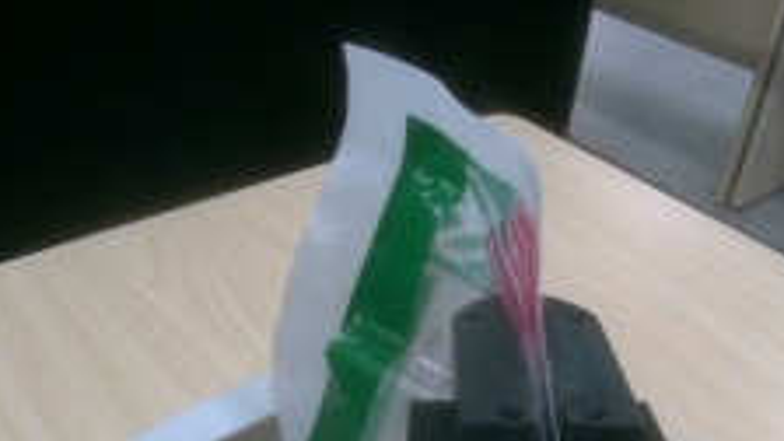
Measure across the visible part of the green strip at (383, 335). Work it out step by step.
Actual size ≈ 1.1 cm
Opposite edges: (345, 322), (407, 344)
Apparent size = √((407 − 345)² + (344 − 322)²) = 66 px
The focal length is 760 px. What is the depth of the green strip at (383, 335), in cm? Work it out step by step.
Depth = focal length × actual size ÷ apparent size = 760 × 1.1 ÷ 66 = 12.7 cm
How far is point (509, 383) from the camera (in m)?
0.09
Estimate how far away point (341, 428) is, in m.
0.13
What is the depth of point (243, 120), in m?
0.70
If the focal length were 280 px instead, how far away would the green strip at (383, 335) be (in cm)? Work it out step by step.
Depth = focal length × actual size ÷ apparent size = 280 × 1.1 ÷ 66 = 4.7 cm
